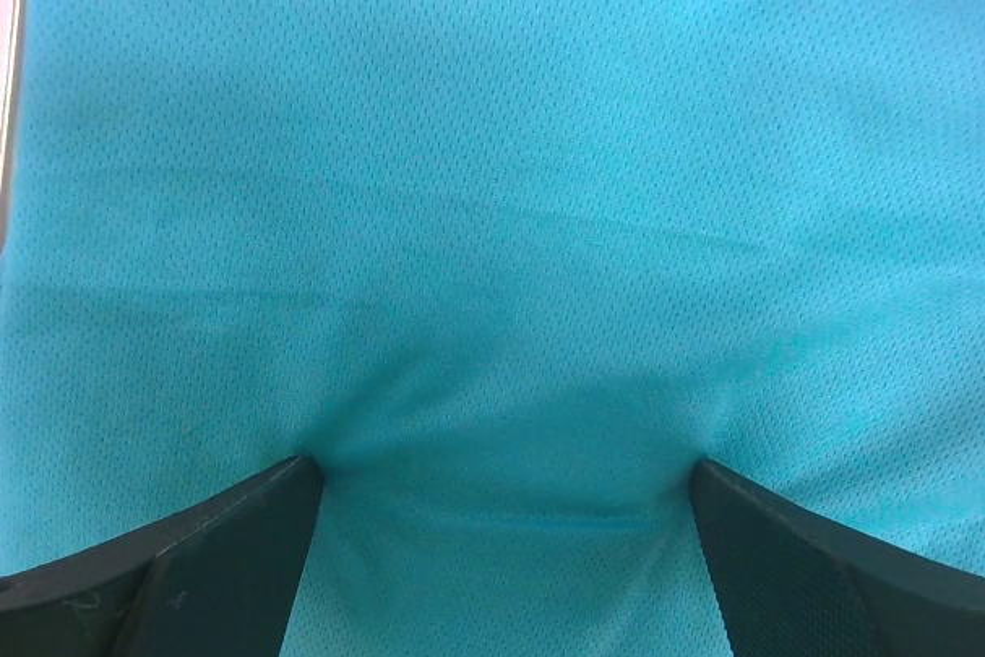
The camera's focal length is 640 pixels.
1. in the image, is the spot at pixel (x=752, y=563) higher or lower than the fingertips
lower
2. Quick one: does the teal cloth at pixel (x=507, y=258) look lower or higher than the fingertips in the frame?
higher
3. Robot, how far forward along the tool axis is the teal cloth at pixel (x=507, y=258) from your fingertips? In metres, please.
0.021m
